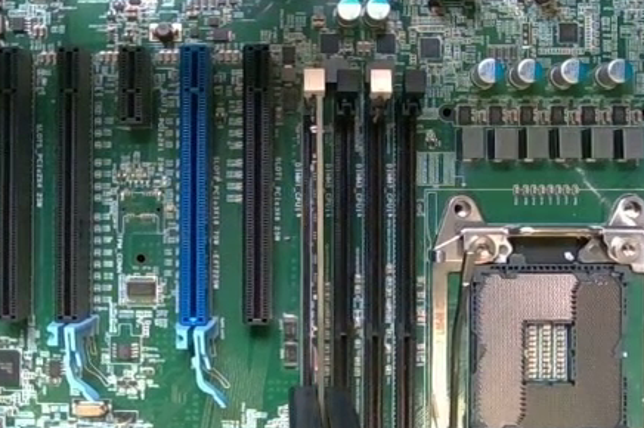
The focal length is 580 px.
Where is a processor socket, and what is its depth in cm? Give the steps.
Location: (545, 344)
Endpoints: (473, 353), (619, 353)
Size in the image = 619 - 473 = 146 px
Physical size ≈ 4.8 cm
Distance = focal length * physical size / size in the image = 580 * 4.8 / 146 = 19.1 cm
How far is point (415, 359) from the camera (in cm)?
19.2
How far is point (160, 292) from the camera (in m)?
0.196
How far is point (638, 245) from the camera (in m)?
0.189
